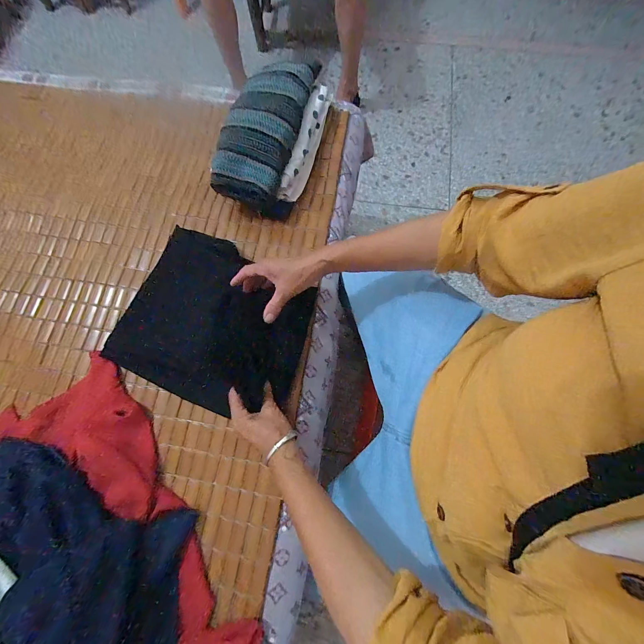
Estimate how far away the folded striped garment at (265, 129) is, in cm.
52.9
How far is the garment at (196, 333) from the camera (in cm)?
50.7
